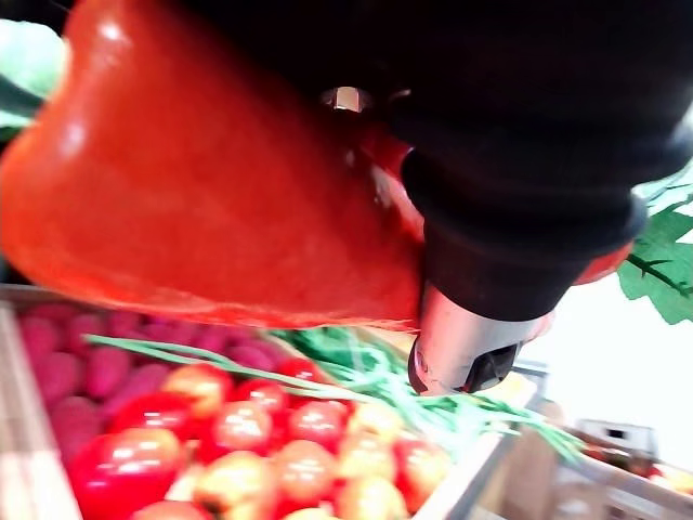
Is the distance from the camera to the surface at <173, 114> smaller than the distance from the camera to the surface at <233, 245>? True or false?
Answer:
true
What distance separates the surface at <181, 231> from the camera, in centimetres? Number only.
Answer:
6.1
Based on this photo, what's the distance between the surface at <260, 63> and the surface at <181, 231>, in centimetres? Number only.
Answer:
3.5
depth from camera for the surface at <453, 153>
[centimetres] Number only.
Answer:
6.3
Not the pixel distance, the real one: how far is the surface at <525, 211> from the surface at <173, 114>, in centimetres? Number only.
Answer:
6.7
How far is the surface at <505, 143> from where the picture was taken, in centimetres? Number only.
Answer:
5.7
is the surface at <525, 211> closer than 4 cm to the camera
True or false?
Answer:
false
